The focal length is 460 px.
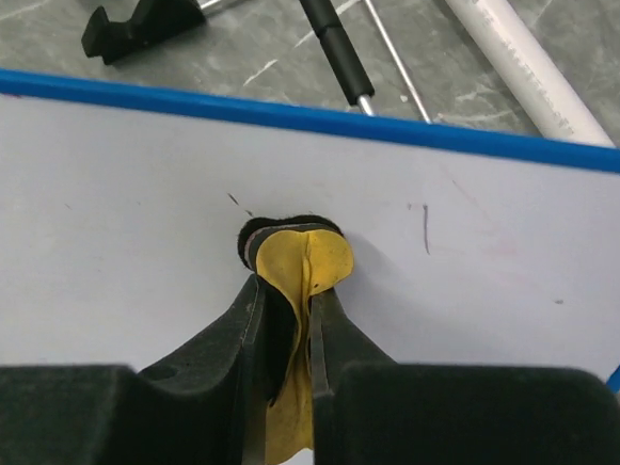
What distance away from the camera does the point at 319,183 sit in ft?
0.445

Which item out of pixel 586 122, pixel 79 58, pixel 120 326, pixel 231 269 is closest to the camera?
pixel 231 269

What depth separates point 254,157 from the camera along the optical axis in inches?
5.30

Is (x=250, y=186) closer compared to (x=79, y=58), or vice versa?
(x=250, y=186)

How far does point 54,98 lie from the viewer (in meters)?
0.127

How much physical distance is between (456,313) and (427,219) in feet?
0.123

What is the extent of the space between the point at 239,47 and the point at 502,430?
0.295 metres

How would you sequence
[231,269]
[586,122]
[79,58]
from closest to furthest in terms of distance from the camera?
[231,269] < [586,122] < [79,58]

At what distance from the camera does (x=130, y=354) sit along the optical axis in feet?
0.611

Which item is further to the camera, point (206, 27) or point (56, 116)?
point (206, 27)

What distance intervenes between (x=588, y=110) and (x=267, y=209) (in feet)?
0.748

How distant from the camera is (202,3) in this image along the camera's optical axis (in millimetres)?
294

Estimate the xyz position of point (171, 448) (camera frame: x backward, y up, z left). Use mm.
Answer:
(-38, -18, 11)

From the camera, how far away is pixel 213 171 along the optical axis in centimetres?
13.8

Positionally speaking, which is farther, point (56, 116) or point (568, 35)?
point (568, 35)

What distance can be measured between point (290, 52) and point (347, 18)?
0.136 ft

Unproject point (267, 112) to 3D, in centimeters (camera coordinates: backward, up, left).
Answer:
(-12.6, 3.3, 1.2)

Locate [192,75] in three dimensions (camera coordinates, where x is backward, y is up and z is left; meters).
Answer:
(-0.289, 0.099, 0.074)

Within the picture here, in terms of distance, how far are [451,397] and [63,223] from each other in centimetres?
15.3

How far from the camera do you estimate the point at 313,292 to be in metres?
0.123

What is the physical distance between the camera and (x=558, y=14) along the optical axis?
0.912ft

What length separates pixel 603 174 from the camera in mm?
115

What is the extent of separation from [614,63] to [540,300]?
0.211 meters
